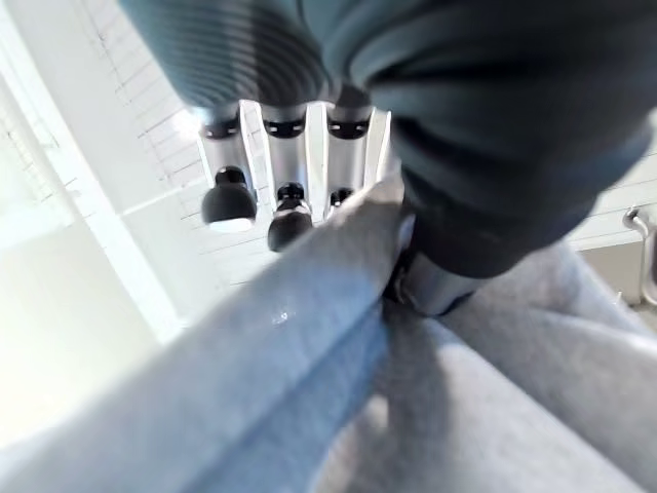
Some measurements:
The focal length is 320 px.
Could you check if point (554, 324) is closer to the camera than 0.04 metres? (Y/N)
N
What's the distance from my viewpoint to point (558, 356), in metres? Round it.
0.07 metres
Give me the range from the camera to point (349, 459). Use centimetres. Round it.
6 centimetres
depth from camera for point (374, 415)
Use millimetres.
65 millimetres
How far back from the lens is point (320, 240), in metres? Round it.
0.07 metres
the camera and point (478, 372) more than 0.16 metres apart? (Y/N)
N
